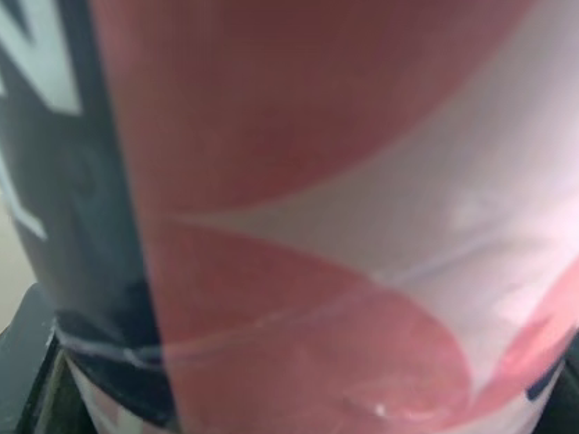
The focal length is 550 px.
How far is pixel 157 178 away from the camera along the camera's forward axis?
0.043 meters

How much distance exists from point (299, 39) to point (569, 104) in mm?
23

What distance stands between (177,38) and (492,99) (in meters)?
0.024

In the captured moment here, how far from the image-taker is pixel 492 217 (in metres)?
0.048

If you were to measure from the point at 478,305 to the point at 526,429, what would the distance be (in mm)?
21

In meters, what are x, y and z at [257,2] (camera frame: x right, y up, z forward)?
(-0.002, 0.014, 0.036)

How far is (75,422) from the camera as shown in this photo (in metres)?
0.062

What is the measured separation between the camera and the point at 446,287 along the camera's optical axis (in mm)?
50

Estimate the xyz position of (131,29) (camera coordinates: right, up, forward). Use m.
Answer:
(-0.011, 0.013, 0.037)

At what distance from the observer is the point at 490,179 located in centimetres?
4.6

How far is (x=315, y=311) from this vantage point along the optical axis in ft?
0.159

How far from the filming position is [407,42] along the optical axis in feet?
0.126

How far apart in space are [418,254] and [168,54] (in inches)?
1.04

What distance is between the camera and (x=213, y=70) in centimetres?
3.8

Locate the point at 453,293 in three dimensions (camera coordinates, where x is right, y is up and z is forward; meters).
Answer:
(0.015, -0.007, 0.051)

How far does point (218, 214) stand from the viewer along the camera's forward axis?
0.044 metres
